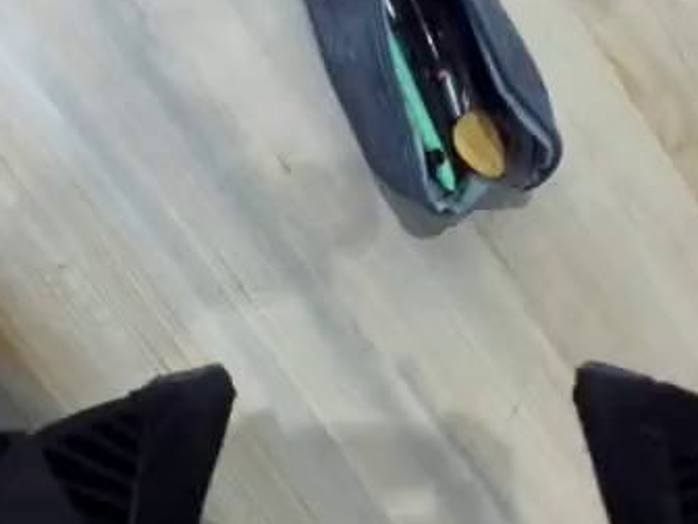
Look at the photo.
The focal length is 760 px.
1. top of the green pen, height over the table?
It reaches 38 millimeters.
